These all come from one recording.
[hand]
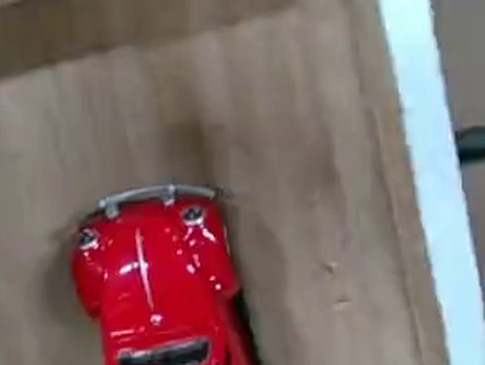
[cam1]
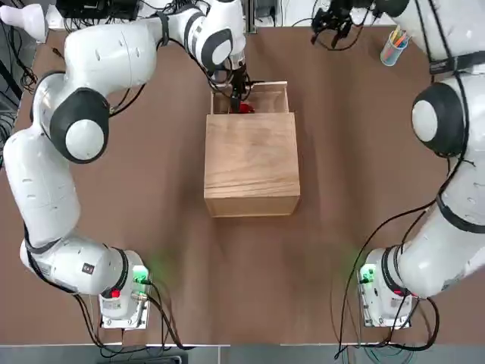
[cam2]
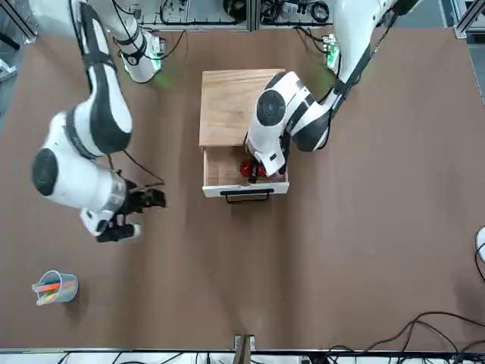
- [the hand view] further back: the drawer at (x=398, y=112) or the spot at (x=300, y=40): the spot at (x=300, y=40)
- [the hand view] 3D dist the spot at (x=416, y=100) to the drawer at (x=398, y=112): 5 mm
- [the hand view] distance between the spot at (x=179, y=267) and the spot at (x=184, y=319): 15 mm
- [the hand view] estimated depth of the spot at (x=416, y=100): 129 mm
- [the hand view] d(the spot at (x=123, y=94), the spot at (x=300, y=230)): 69 mm
